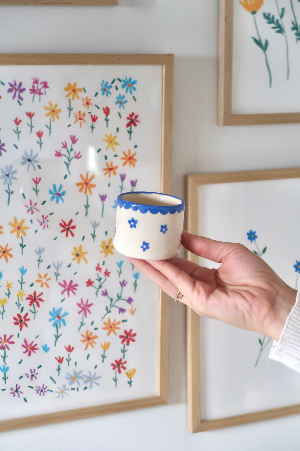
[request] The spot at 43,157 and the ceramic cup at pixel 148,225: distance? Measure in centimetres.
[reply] About 21.5 centimetres
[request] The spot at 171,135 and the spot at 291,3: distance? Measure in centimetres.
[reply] About 25.6 centimetres
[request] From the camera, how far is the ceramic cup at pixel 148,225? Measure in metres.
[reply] About 0.514 metres
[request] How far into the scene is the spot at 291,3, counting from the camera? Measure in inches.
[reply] About 27.0 inches
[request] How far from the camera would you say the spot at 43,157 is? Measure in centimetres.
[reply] About 64.7 centimetres
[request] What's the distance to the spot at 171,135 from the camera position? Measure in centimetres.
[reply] About 67.5 centimetres
